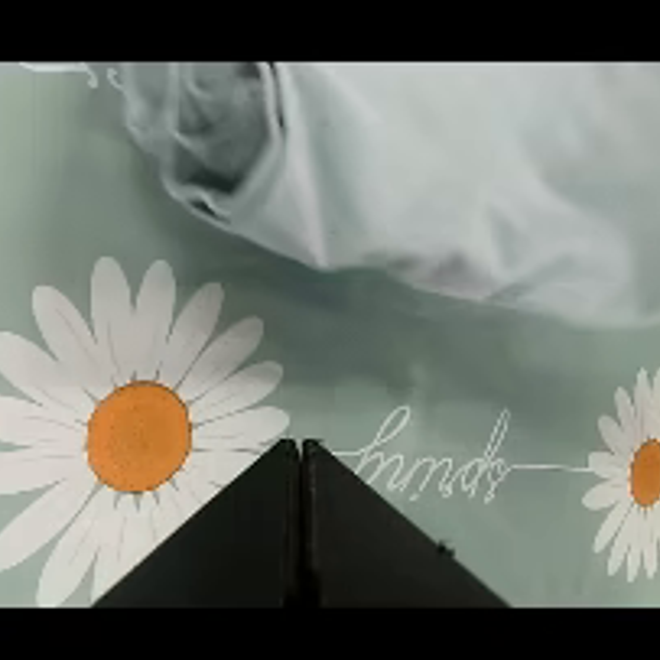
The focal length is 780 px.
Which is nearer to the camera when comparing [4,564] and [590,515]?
[4,564]

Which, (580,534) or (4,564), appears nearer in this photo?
(4,564)

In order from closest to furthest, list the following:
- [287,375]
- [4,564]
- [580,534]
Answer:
[4,564]
[287,375]
[580,534]

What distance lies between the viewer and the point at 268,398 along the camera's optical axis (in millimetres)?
289

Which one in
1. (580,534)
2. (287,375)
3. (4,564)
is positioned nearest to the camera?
(4,564)

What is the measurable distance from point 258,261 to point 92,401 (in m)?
0.078

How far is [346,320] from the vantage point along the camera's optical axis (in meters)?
0.310

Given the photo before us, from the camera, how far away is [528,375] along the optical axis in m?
0.378

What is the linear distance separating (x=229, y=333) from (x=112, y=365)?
45mm

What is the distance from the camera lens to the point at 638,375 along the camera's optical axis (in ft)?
1.421

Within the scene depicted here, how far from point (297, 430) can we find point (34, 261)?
0.115 meters

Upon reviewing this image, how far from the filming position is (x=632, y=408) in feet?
1.413

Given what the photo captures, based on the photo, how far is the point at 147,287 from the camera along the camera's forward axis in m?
0.259

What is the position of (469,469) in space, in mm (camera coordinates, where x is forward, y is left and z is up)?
(356, -64, -64)

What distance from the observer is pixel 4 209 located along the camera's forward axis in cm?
23.1

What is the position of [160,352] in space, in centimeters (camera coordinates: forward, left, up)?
(26.3, 5.7, -0.8)

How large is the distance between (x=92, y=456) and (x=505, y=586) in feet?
0.724

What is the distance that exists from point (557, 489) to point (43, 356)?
0.873 ft

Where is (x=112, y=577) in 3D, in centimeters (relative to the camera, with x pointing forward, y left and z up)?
(25.6, 7.2, -8.2)

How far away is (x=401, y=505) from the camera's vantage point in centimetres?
33.2

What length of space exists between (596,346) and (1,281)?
0.297m

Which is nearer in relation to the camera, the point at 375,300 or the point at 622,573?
the point at 375,300

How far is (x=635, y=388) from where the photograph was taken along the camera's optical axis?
432 mm
